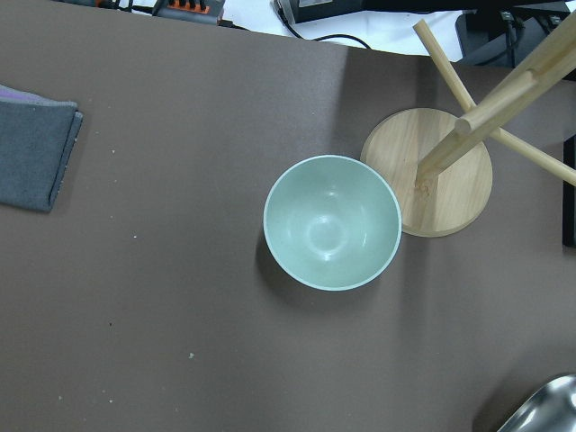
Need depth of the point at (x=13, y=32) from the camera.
about 49.7 centimetres
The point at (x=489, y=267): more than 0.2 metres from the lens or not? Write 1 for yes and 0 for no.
1
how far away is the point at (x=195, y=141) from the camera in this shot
about 47.7 centimetres
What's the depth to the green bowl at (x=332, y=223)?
about 45.0 centimetres
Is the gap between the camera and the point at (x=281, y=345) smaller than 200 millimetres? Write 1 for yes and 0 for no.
0
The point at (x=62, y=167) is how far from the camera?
about 45.9 centimetres
